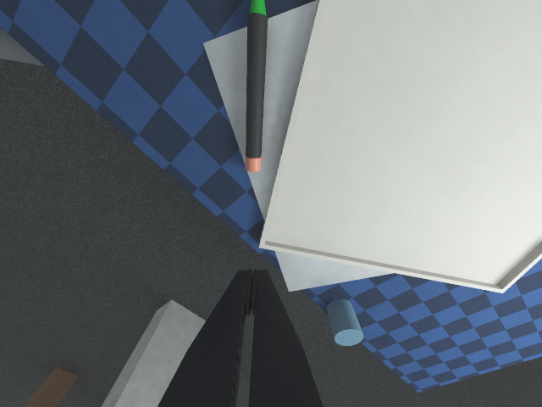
In this image, the depth of the cylinder at <344, 323> is roughly twenty-four centimetres.
Taking the tray at <417, 142> as the reference, the surface at <355, 227> is farther away by four centimetres.
Of the pair the surface at <507, 16> and the surface at <445, 211>, the one farther out is the surface at <445, 211>.
The camera's distance to the marker at <255, 83> comes out to fourteen centimetres.
The segment joining the tray at <417, 142> and the cylinder at <344, 323> has a length of twenty-two centimetres.
